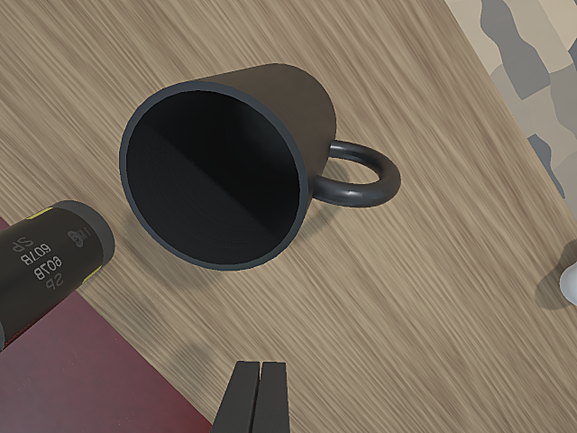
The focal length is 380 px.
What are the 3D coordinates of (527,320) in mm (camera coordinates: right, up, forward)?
(165, -72, 261)

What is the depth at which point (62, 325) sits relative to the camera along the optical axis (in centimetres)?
141.1

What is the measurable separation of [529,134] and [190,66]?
203 millimetres

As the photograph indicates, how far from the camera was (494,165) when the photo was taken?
22.4 cm

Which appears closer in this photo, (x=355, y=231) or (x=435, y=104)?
(x=435, y=104)

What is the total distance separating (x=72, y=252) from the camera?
265mm

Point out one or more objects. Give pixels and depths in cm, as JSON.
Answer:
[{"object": "mug", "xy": [240, 164], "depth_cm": 25.0}]

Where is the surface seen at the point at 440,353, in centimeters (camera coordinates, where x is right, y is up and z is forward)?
(11.5, -10.3, 28.7)

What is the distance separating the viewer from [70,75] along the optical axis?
0.26 metres

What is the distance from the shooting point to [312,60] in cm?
22.1

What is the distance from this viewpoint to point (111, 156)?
0.28m

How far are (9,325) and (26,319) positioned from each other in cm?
1.3

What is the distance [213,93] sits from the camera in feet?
0.64

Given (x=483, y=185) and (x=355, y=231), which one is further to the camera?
(x=355, y=231)

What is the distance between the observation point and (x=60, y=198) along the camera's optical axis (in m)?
0.30

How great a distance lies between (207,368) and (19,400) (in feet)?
6.13

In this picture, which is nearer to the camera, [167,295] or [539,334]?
[539,334]

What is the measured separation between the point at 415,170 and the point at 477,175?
0.04m
